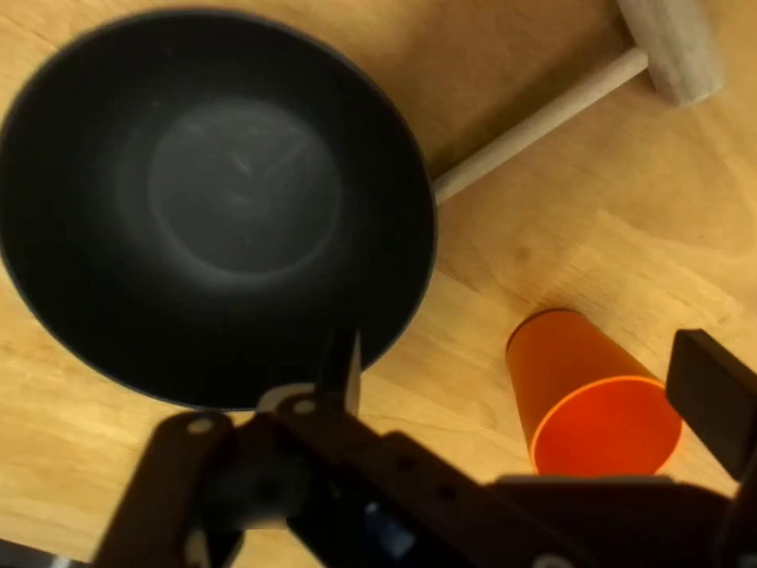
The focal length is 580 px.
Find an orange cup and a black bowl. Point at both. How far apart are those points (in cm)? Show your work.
Orange cup: at (564, 364), depth ~ 28.6 cm
Black bowl: at (61, 206), depth ~ 24.3 cm
Difference in the image plane ~ 23.4 cm
Depth difference = 28.6 - 24.3 = 4.3 cm
Total distance = sqrt(difference in the image plane**2 + depth difference**2) = sqrt(23.4**2 + 4.3**2) = 23.8 cm
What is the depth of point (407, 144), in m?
0.228
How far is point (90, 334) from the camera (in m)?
0.254
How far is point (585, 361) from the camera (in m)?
0.280
